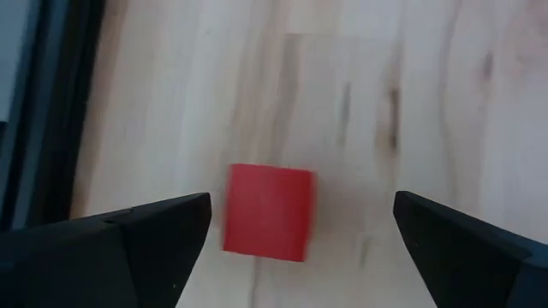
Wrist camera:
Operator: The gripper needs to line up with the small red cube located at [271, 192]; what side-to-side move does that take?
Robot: 1.2 centimetres to the left
